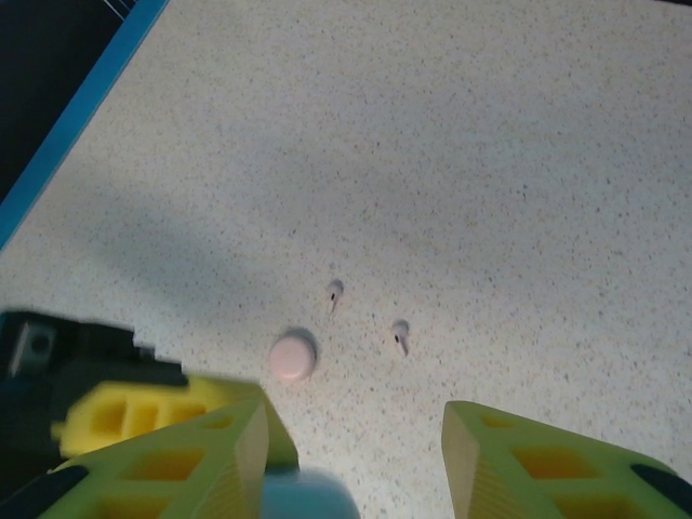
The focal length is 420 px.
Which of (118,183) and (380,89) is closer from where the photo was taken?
(380,89)

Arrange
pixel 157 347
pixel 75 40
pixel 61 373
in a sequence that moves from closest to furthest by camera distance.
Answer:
pixel 61 373 < pixel 157 347 < pixel 75 40

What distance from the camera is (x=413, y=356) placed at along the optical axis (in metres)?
0.424

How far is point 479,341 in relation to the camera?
412 millimetres

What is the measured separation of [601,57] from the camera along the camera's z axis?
0.455 m

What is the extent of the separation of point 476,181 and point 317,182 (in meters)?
0.181

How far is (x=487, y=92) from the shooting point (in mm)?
478

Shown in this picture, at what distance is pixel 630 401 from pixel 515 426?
14.78 inches

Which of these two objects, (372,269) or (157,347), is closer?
(372,269)

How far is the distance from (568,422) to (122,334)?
0.374 metres

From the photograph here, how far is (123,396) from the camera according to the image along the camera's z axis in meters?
0.120

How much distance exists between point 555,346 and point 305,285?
259 millimetres

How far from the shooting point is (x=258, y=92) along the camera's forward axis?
1.842 feet

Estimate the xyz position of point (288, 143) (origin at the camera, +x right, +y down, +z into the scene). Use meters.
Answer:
(-0.074, -0.151, 0.529)

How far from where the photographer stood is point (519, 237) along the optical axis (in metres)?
0.428

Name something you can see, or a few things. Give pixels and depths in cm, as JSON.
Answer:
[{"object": "speckled desk", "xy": [487, 162], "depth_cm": 45.7}]

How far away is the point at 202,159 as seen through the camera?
556 millimetres

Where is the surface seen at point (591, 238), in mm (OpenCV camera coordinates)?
(238, -25, 410)
